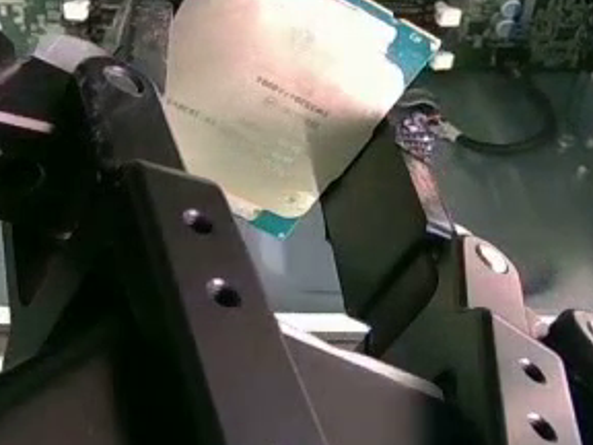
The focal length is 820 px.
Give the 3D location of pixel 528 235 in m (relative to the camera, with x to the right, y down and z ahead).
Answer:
(0.077, 0.004, 0.284)

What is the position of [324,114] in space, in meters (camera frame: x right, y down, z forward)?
(0.005, -0.020, 0.147)

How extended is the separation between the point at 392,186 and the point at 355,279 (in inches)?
0.66

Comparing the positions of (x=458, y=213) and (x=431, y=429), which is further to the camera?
(x=458, y=213)

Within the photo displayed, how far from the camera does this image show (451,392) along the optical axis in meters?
0.098

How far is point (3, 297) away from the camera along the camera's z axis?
229 mm

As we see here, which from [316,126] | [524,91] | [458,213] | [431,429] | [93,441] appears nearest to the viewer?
[93,441]

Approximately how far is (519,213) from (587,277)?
3.4 cm

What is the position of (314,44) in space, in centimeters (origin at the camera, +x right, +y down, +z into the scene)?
(0.3, -3.1, 14.0)

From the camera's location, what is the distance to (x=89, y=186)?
0.312 feet

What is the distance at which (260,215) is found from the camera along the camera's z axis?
0.521 feet

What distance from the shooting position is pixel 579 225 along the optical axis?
288 mm

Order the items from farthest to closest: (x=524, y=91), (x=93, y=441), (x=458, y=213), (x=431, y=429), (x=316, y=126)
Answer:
1. (x=524, y=91)
2. (x=458, y=213)
3. (x=316, y=126)
4. (x=431, y=429)
5. (x=93, y=441)

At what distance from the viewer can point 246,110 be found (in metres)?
0.146

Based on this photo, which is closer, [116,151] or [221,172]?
[116,151]

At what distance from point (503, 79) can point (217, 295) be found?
29.9cm

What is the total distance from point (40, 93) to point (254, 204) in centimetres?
5.9

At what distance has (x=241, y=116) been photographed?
14.7 centimetres

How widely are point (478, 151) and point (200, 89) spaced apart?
0.195m

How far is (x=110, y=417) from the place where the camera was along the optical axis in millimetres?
70

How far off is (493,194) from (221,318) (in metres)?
0.238

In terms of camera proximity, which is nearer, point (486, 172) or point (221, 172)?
point (221, 172)

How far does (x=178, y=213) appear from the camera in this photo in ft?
0.278
